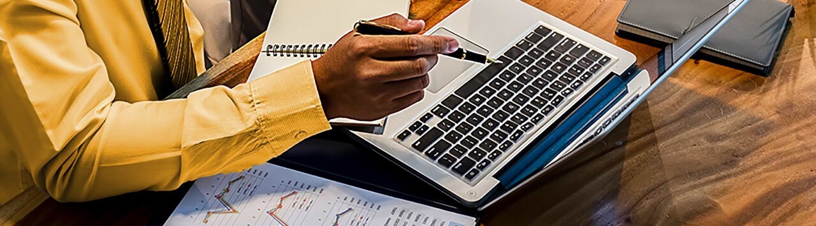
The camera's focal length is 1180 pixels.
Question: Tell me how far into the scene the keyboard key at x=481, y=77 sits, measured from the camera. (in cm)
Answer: 131.9 centimetres

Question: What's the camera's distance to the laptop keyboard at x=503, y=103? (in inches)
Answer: 50.4 inches

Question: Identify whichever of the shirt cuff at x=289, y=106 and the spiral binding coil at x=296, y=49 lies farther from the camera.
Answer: the spiral binding coil

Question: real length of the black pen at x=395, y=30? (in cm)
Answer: 15.2 centimetres

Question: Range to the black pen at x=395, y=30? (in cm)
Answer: 119.7 centimetres

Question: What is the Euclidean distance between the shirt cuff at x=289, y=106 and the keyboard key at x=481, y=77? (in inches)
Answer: 9.6 inches

